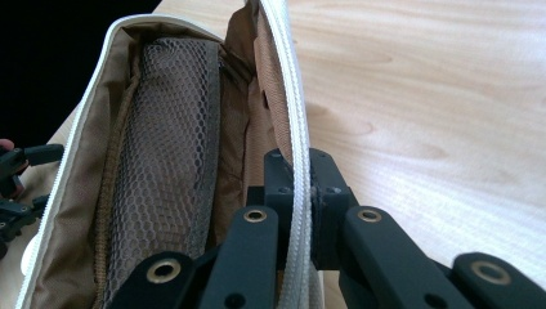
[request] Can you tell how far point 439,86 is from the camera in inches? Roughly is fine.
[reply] About 8 inches from the camera.
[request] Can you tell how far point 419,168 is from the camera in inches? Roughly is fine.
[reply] About 7 inches from the camera.
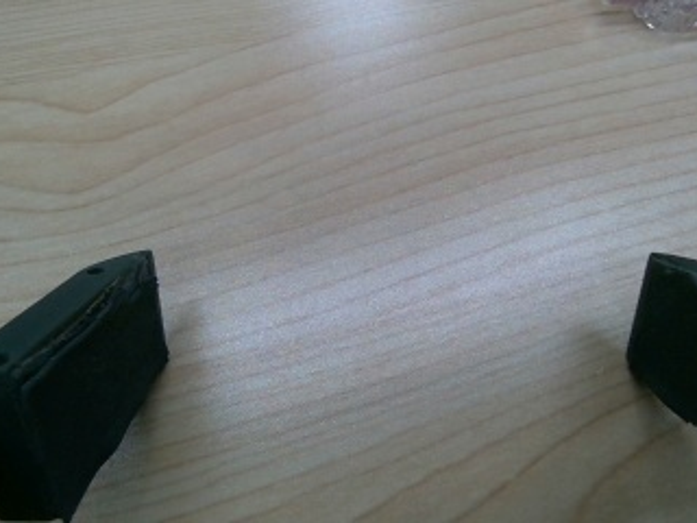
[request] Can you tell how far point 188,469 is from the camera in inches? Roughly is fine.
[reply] About 3 inches from the camera.
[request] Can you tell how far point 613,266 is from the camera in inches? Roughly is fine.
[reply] About 4 inches from the camera.
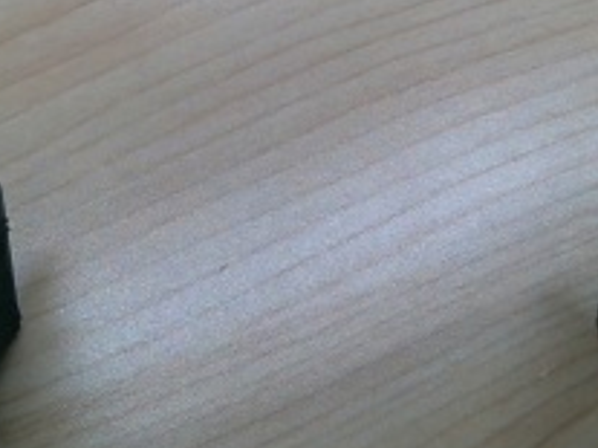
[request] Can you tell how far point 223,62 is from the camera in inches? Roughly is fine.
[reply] About 4 inches from the camera.
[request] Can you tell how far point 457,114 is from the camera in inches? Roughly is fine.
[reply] About 4 inches from the camera.
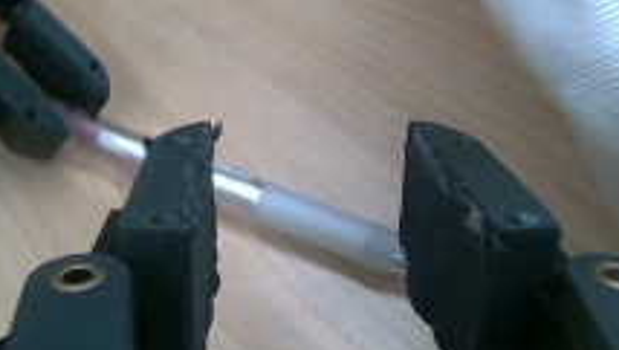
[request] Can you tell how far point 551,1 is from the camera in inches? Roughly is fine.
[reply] About 4 inches from the camera.
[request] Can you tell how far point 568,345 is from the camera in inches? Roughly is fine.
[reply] About 3 inches from the camera.
